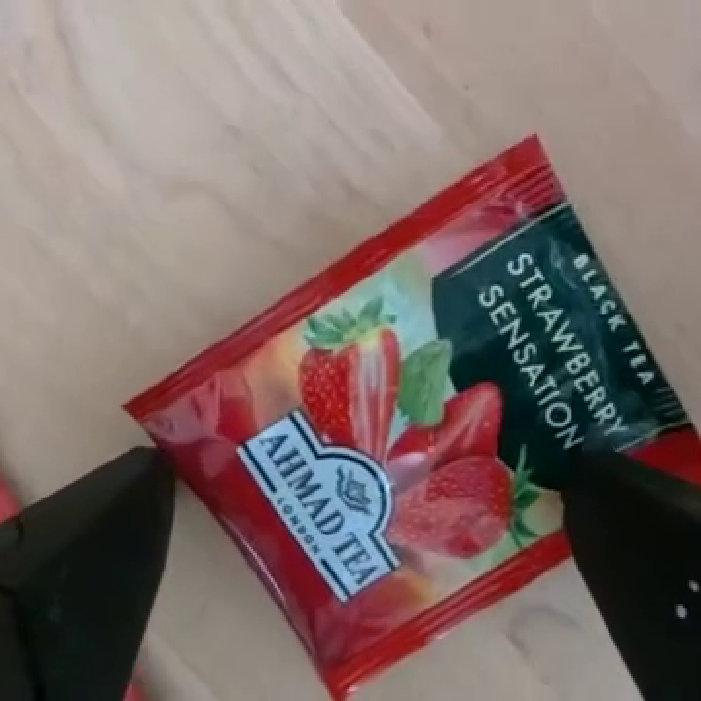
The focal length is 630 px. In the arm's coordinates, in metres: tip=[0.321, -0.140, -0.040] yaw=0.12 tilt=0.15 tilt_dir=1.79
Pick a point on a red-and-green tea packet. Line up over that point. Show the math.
Red-and-green tea packet: pixel (367, 427)
Going straight down, the gripper lands at: (367, 458)
Gap right in the picture ≈ -0.002 m
Gap up in the picture ≈ 0.015 m
Picture right, in the arm's axes = (cos(yaw), sin(yaw)) = (cos(0.12), sin(0.12)) = (0.993, 0.120)
Picture up, in the arm's axes = (-sin(yaw), cos(yaw)) = (-0.120, 0.993)
Move = gap right × picture right + gap up × picture up = -0.002 × (0.993, 0.120) + 0.015 × (-0.120, 0.993) = (-0.004, 0.015) m
Target = tip + move = (0.321, -0.140) + (-0.004, 0.015) = (0.317, -0.125) m
Length of the move = √((-0.004)² + 0.015²) = 0.016 m
Lined up to begin with (within 0.02 m)? 0.016 < 0.02, so yes
